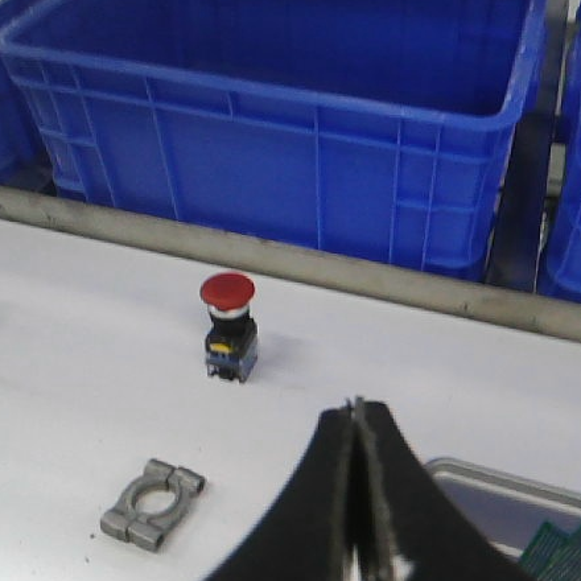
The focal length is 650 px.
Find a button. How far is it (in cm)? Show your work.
Position in the image: (227, 325)
Endpoints: (225, 272), (234, 380)
Span in the image = √((234 - 225)² + (380 - 272)²) = 108 px
Actual span ≈ 8.4 cm
Distance = focal length × actual span / span in the image = 650 × 8.4 / 108 = 50.6 cm
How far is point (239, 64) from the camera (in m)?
0.82
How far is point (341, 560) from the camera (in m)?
0.07
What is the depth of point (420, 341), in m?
0.54
